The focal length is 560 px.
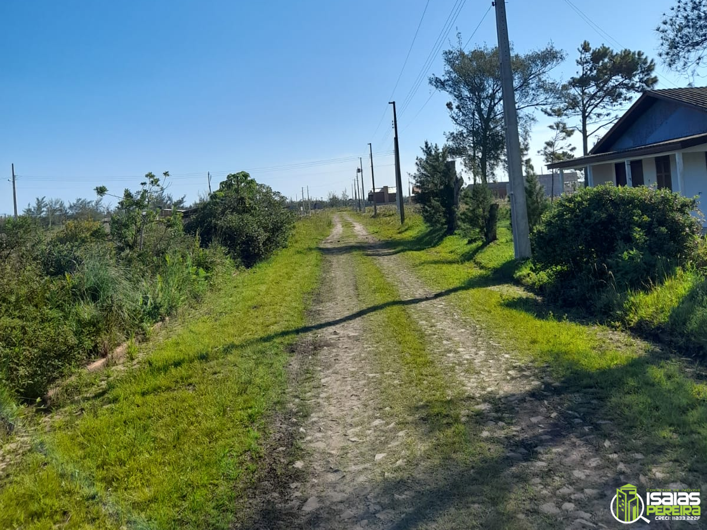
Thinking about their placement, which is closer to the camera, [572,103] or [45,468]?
[45,468]

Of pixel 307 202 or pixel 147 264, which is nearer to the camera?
pixel 147 264

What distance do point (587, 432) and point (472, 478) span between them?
1.10 metres

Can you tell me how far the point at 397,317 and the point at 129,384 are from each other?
400cm

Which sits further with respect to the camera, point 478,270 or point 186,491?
point 478,270

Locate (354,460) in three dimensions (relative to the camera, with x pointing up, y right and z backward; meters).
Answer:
(-1.41, 0.01, -4.02)

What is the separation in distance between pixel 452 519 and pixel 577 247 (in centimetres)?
676

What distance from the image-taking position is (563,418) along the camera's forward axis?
14.4 ft

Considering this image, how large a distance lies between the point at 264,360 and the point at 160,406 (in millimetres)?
1563

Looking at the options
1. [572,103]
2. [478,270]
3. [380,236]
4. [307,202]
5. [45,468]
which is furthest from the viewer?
[307,202]

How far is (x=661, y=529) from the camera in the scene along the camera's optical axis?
298 centimetres

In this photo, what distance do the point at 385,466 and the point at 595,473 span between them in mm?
1362

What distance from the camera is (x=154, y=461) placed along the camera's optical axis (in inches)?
163

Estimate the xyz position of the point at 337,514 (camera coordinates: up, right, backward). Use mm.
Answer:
(-1502, -94, -3334)

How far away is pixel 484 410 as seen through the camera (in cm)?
468

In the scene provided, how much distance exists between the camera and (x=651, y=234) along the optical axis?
8.45 metres

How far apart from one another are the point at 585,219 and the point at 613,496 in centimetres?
646

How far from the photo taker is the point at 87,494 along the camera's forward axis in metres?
3.72

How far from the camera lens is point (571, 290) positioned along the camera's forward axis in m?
8.69

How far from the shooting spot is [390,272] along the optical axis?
13.9 metres

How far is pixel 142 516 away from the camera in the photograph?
3.42 meters

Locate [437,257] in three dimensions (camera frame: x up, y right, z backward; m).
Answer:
(0.24, 2.51, -16.58)

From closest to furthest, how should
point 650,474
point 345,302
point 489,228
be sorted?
point 650,474, point 345,302, point 489,228
